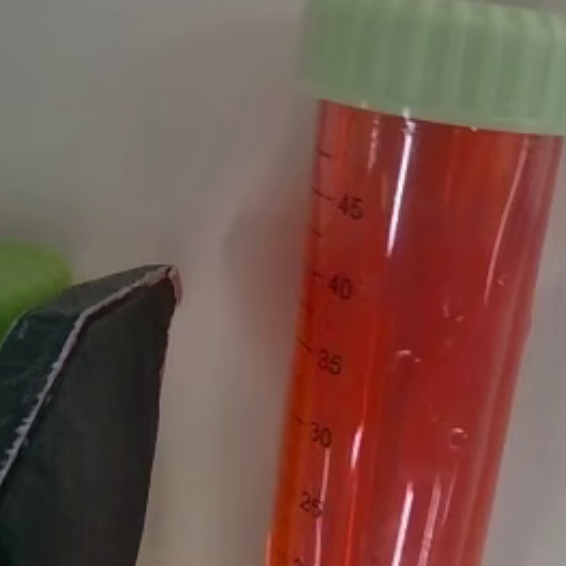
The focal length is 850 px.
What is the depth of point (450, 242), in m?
0.102
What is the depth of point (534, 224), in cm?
10.8
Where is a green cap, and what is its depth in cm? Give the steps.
Position in the image: (491, 67)
Edges: (445, 121), (462, 1)
Size in pixels = √((462 - 445)² + (121 - 1)²) = 121 px
Actual size ≈ 1.3 cm
Distance from the camera = focal length · actual size / size in pixels = 850 · 1.3 / 121 = 9.1 cm
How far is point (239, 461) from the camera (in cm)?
12.7
